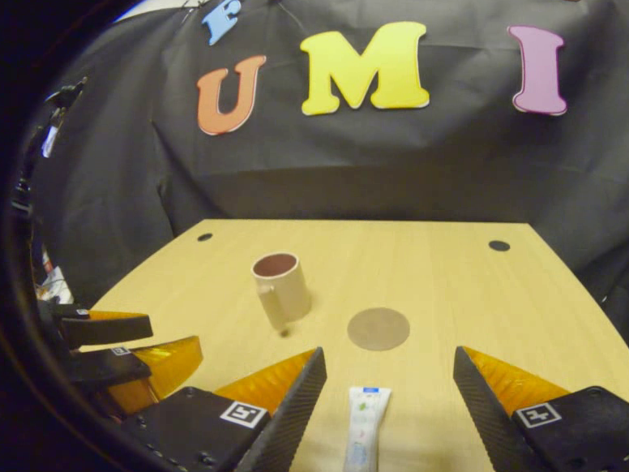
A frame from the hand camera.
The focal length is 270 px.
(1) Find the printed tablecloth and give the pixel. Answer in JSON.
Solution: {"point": null}
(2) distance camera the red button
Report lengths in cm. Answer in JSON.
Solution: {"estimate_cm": null}
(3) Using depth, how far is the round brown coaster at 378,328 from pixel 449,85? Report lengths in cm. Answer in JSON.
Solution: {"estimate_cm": 65}
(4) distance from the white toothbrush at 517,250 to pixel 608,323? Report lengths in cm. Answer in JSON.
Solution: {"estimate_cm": null}
